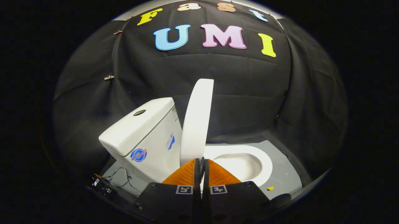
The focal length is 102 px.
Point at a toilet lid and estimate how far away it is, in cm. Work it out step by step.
Pixel: (196, 121)
Edge pixels: (184, 120), (208, 124)
Size in the image = sqrt((208 - 184)^2 + (124 - 120)^2) = 24 px
Actual size ≈ 3.4 cm
Distance from the camera = focal length * actual size / size in the image = 102 * 3.4 / 24 = 14.5 cm
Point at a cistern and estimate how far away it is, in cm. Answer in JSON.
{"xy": [143, 137], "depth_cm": 21.5}
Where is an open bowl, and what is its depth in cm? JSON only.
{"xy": [241, 164], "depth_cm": 47.2}
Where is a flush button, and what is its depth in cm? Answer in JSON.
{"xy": [139, 113], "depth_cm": 29.4}
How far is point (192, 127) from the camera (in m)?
0.140
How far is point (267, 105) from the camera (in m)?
0.829
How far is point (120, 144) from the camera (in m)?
0.141
